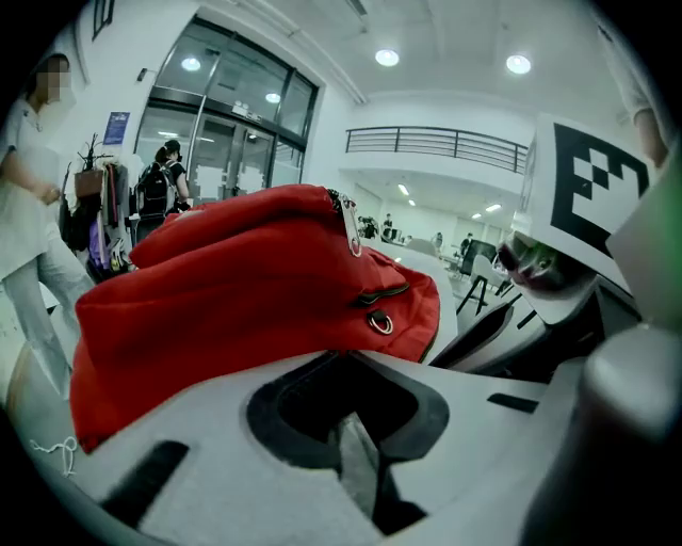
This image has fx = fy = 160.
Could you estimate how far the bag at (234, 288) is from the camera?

About 0.09m.

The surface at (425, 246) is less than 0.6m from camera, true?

No.

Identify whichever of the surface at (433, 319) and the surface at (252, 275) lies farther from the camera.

The surface at (433, 319) is deeper.

